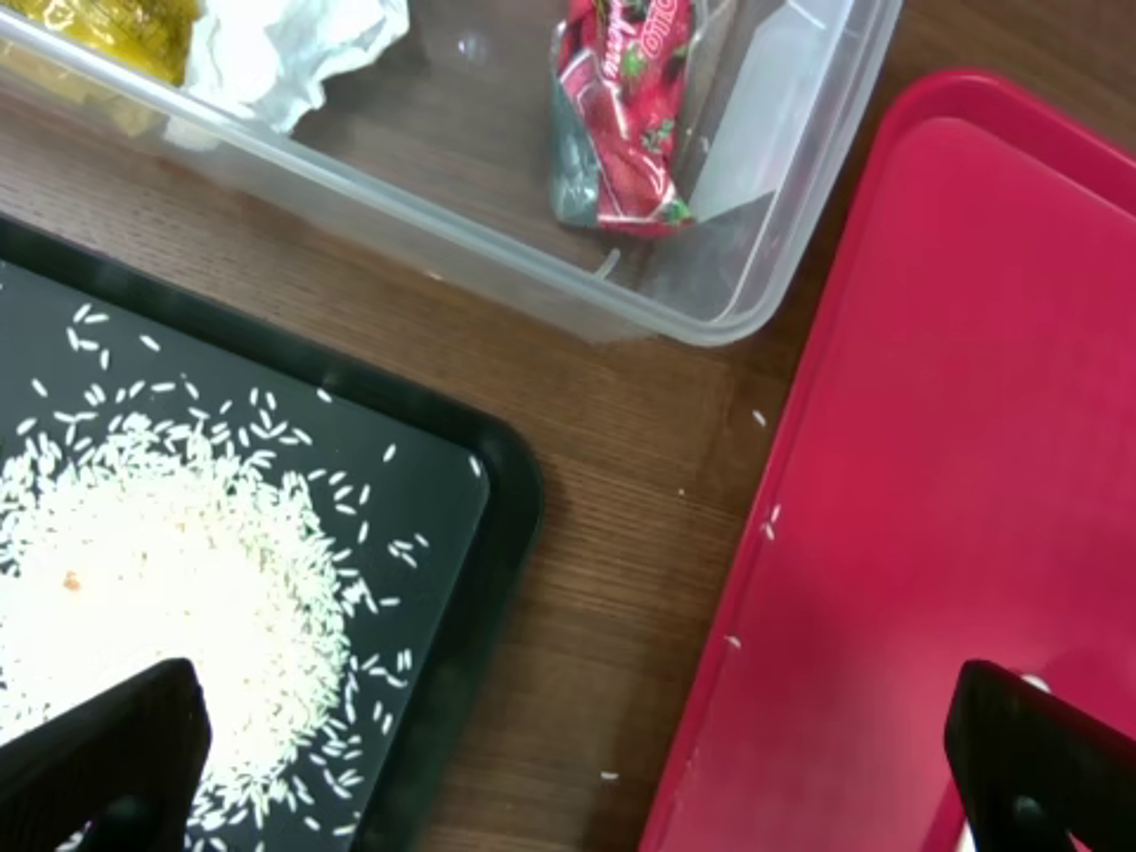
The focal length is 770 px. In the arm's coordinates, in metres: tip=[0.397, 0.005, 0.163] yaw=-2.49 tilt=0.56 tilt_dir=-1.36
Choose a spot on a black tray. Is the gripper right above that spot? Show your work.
Black tray: pixel (467, 507)
Going straight down, the gripper lands at: (450, 547)
Error right in the picture ≈ 0.006 m
Error up in the picture ≈ 0.013 m
Picture right, in the arm's axes = (cos(yaw), sin(yaw)) = (cos(-2.49), sin(-2.49)) = (-0.795, -0.606)
Picture up, in the arm's axes = (-sin(yaw), cos(yaw)) = (0.606, -0.795)
Move = error right × picture right + error up × picture up = 0.006 × (-0.795, -0.606) + 0.013 × (0.606, -0.795) = (0.003, -0.014) m
Goal = tip + move = (0.397, 0.005) + (0.003, -0.014) = (0.400, -0.009) m
Distance to move = √(0.003² + (-0.014)²) = 0.014 m
Lined up (within 0.02 m)? 0.014 < 0.02, so yes
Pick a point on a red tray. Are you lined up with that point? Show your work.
Red tray: pixel (1056, 427)
Going straight down, the gripper lands at: (450, 547)
Error right in the picture ≈ 0.258 m
Error up in the picture ≈ 0.045 m
Picture right, in the arm's axes = (cos(yaw), sin(yaw)) = (cos(-2.49), sin(-2.49)) = (-0.795, -0.606)
Picture up, in the arm's axes = (-sin(yaw), cos(yaw)) = (0.606, -0.795)
Move = error right × picture right + error up × picture up = 0.258 × (-0.795, -0.606) + 0.045 × (0.606, -0.795) = (-0.178, -0.192) m
Goal = tip + move = (0.397, 0.005) + (-0.178, -0.192) = (0.219, -0.187) m
Distance to move = √((-0.178)² + (-0.192)²) = 0.262 m
Lined up (within 0.02 m)? 0.262 ≥ 0.02, so no
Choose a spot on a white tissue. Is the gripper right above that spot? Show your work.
White tissue: pixel (301, 46)
Going straight down, the gripper lands at: (450, 547)
Error right in the picture ≈ -0.048 m
Error up in the picture ≈ 0.150 m
Picture right, in the arm's axes = (cos(yaw), sin(yaw)) = (cos(-2.49), sin(-2.49)) = (-0.795, -0.606)
Picture up, in the arm's axes = (-sin(yaw), cos(yaw)) = (0.606, -0.795)
Move = error right × picture right + error up × picture up = -0.048 × (-0.795, -0.606) + 0.150 × (0.606, -0.795) = (0.129, -0.090) m
Goal = tip + move = (0.397, 0.005) + (0.129, -0.090) = (0.526, -0.085) m
Distance to move = √(0.129² + (-0.090)²) = 0.157 m
Lined up (within 0.02 m)? 0.157 ≥ 0.02, so no
